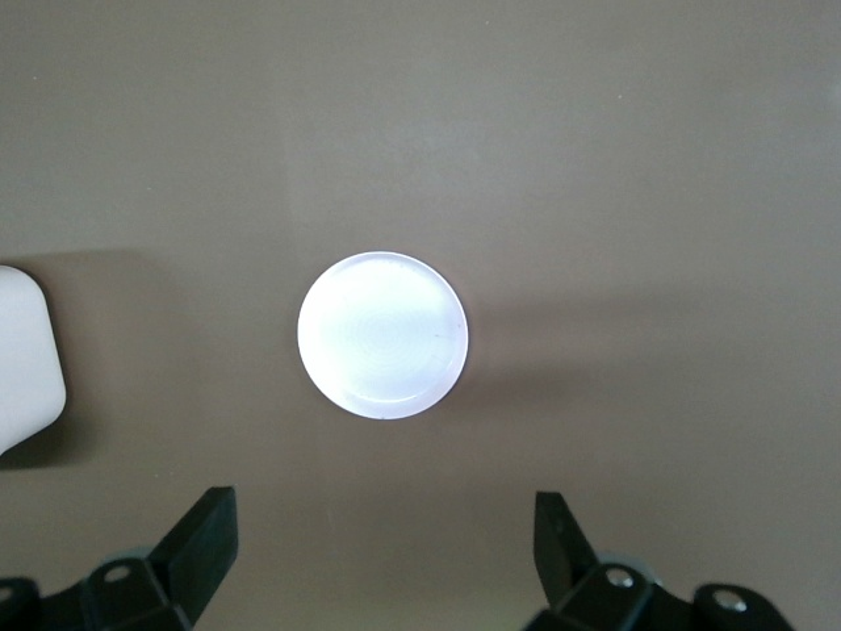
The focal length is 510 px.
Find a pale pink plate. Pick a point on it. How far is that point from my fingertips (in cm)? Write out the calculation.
Where the fingertips would meet: at (390, 503), depth ≈ 16.4 cm
Pale pink plate: at (381, 337), depth ≈ 56.1 cm
Ahead = object depth − fingertip depth = 56.1 − 16.4 = 39.7 cm
Right of the fingertips ≈ -3.5 cm
Down from the fingertips ≈ -3.8 cm
Straight-line distance = √(ahead² + right² + down²) = √(39.7² + (-3.5)² + (-3.8)²) = 40.0 cm
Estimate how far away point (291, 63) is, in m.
0.521
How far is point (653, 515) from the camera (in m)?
0.574
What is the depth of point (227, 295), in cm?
57.3
